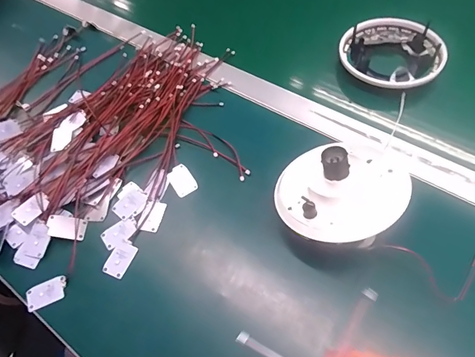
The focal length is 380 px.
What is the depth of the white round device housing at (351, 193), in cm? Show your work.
Endpoints: (273, 192), (411, 192)
Real size ~ 13.7 cm
Size in the image = 411 - 273 = 138 px
Distance = focal length * real size / size in the image = 380 * 13.7 / 138 = 37.7 cm
